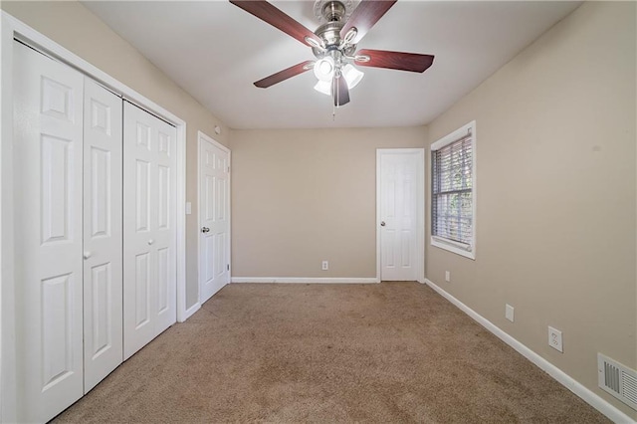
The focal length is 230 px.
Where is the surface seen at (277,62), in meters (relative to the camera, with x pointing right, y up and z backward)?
(-0.34, 1.22, -1.90)

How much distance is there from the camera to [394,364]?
1712mm

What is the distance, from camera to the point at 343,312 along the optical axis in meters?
2.59

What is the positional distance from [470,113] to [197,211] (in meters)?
3.15

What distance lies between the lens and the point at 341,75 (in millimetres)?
1595

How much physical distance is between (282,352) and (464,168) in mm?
2675

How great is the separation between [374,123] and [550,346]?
293 centimetres

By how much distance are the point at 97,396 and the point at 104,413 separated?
190mm

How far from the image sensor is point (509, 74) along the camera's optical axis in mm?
1935

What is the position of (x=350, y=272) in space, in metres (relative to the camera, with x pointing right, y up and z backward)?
(0.49, -0.92, -3.57)

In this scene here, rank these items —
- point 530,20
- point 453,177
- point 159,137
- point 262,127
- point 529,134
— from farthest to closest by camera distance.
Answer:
point 262,127 → point 453,177 → point 159,137 → point 529,134 → point 530,20

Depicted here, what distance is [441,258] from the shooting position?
3102 mm

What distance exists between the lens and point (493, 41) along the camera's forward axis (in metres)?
1.68

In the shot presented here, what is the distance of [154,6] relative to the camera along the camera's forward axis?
141 centimetres

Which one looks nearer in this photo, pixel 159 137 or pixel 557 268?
pixel 557 268

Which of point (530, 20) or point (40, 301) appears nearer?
point (40, 301)

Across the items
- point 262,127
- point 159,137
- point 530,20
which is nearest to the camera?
point 530,20

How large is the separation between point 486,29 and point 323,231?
273 cm

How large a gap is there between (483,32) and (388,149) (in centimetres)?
196

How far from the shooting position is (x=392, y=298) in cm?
297

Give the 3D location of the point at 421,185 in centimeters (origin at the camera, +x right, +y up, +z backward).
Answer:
(155, 40, -352)

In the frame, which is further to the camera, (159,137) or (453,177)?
(453,177)

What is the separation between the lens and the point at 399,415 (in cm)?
130
